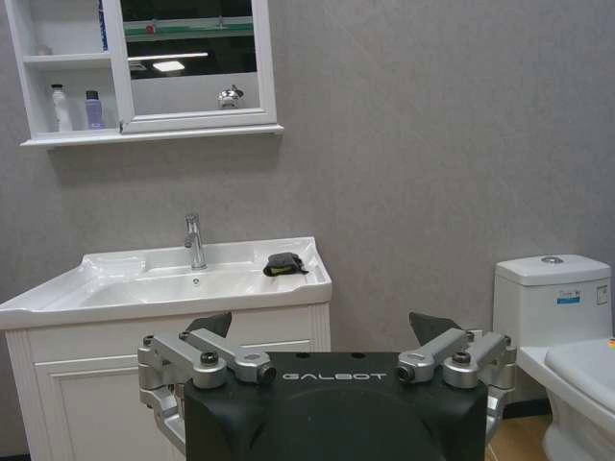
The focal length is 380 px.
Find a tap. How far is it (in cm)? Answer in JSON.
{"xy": [193, 242], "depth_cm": 123.7}
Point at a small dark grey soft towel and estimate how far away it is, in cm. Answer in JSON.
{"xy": [282, 263], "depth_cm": 113.2}
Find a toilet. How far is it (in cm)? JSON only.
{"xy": [552, 300], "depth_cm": 126.5}
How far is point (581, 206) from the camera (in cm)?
138.7
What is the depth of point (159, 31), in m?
1.120
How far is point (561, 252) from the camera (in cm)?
141.3
